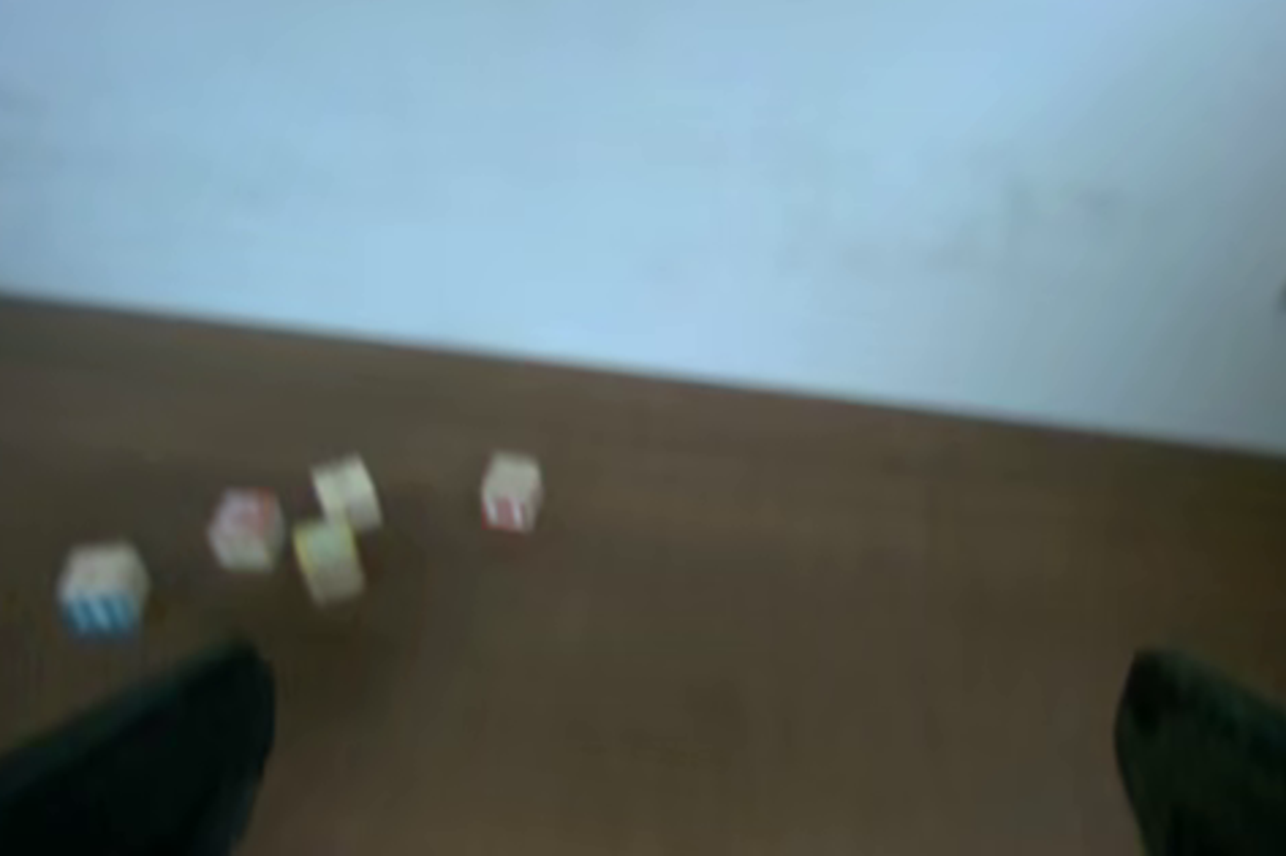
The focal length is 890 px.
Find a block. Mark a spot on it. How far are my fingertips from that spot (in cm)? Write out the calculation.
Where the fingertips would meet: pixel (688, 688), depth ≈ 9.5 cm
Block: pixel (104, 582), depth ≈ 47.9 cm
Forward = object depth - fingertip depth = 47.9 - 9.5 = 38.4 cm
Right of the fingertips ≈ -32.1 cm
Down from the fingertips ≈ 8.5 cm
Distance = √(forward² + right² + down²) = √(38.4² + (-32.1)² + 8.5²) = 50.8 cm
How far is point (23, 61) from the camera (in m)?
0.58
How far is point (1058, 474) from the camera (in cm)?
64.0
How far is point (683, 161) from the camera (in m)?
0.57
